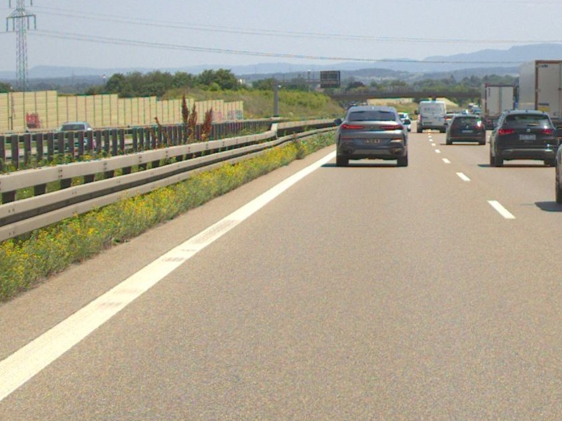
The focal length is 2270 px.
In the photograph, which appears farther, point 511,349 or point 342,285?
point 342,285

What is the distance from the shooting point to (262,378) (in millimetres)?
12716

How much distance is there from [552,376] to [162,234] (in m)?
13.7

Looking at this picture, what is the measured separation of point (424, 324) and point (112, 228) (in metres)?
7.57

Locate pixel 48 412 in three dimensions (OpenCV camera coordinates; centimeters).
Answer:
(-114, 99, 1130)

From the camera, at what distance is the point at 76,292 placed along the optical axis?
1852 cm

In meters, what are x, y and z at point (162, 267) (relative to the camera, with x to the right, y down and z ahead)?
(-1.11, 0.52, 21.24)

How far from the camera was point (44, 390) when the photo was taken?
12270 millimetres

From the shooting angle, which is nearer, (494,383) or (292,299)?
(494,383)

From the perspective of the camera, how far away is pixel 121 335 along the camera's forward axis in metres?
15.1

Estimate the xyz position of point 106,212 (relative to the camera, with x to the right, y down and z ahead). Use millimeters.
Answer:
(-1906, 26, 24934)

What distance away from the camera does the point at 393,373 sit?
42.9 feet

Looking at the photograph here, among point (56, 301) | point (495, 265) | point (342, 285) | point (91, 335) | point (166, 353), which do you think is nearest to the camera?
point (166, 353)

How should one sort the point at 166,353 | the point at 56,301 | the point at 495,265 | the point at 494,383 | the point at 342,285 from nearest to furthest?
the point at 494,383
the point at 166,353
the point at 56,301
the point at 342,285
the point at 495,265

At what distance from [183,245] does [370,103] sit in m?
36.1

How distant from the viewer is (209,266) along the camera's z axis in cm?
2126

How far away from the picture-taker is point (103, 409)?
11.6m

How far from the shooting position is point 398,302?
17.7m

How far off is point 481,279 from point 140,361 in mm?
6649

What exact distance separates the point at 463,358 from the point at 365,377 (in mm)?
1197

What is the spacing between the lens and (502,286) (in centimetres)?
1909

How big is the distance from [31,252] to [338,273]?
313 centimetres
